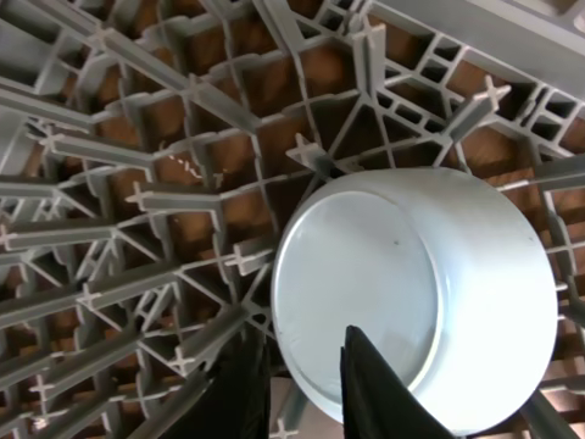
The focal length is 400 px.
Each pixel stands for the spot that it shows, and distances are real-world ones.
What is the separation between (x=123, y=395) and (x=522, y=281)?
0.25 metres

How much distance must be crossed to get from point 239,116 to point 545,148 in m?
0.16

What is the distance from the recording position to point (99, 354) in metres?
0.22

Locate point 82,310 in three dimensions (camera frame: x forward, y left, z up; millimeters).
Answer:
(268, 142, -61)

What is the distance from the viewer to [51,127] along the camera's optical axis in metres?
0.26

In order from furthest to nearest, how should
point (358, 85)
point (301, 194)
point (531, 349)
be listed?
1. point (301, 194)
2. point (358, 85)
3. point (531, 349)

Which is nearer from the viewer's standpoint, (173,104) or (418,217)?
(418,217)

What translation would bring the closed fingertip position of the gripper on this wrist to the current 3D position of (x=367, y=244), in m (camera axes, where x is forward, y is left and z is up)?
(0.049, -0.026, 0.025)

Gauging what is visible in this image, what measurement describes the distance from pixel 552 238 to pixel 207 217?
8.00 inches

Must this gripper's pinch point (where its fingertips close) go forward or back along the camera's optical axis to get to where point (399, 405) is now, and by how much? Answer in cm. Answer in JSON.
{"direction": "back", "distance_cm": 3.5}

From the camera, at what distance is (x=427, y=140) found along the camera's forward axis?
0.22 m

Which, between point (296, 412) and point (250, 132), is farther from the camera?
point (250, 132)

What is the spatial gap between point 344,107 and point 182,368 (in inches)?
6.60

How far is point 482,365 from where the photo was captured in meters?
0.13

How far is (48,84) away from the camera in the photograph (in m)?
0.28

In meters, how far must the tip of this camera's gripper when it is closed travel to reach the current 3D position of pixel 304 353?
0.07

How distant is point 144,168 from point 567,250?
0.804 ft

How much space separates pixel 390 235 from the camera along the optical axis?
0.14 metres

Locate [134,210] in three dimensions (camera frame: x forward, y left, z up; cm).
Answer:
(26.5, 10.5, 0.6)

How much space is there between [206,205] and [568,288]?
0.672 feet

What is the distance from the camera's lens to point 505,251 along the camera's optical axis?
134mm

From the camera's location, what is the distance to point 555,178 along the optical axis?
0.18 meters

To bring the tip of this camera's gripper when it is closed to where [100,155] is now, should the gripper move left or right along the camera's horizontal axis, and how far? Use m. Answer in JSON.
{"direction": "left", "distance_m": 0.104}

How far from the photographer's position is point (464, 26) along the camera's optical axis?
200 millimetres

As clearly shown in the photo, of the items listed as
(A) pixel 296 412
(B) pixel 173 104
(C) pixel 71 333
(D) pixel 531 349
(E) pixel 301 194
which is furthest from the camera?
(C) pixel 71 333

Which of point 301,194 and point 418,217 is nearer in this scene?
point 418,217

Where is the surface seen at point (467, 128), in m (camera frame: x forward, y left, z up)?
(0.185, -0.083, 0.043)
